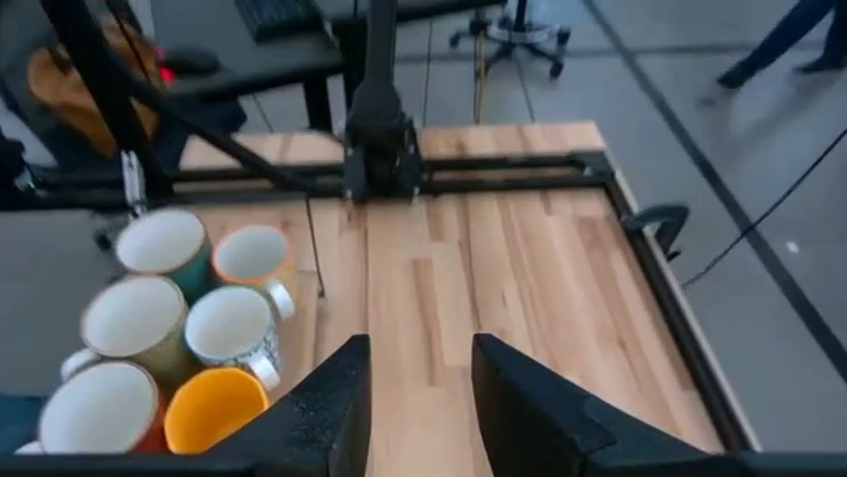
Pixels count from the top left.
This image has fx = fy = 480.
how much to nudge the hand left or right for the orange-rimmed mug near column 252, row 258
In meters, please.

left by 0.150

Looking at the image, is the orange-yellow mug near column 218, row 400 situated on the gripper's left or right?

left

Quick check: fingertips to the orange-rimmed mug near column 252, row 258, along the approach axis, how far (meters)? Just the number.

0.387

